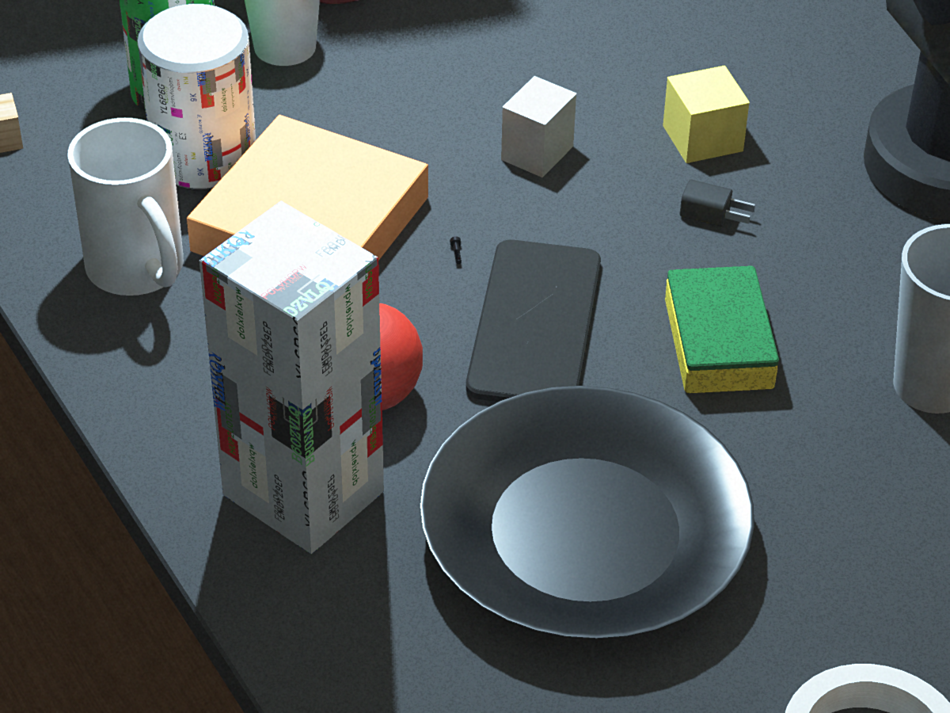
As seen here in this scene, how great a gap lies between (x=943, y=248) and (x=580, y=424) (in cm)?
25.0

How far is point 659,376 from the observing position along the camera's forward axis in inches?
55.81

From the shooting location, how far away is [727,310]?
1.42 metres

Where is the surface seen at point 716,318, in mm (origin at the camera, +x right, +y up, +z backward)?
(155, 25, -1418)

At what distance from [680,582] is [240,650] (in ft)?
0.84

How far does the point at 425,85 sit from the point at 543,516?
1.406 ft

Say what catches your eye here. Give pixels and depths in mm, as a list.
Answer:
- block (538, 126): 1526 mm
- plate (587, 512): 1330 mm

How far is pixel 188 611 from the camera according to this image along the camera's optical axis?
1.29 m

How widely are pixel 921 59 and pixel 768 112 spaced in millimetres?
145

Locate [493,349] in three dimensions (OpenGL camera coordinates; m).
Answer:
(0.012, 0.004, -1.421)

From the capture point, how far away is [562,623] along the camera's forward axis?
4.103 ft

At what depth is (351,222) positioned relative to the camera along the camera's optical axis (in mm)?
1472

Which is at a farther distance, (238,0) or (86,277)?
(238,0)

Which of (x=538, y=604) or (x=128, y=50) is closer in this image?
(x=538, y=604)

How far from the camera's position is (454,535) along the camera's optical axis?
1301mm

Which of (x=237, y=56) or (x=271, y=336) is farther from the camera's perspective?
(x=237, y=56)

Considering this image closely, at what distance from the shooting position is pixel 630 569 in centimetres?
129.9

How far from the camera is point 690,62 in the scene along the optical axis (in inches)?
65.01
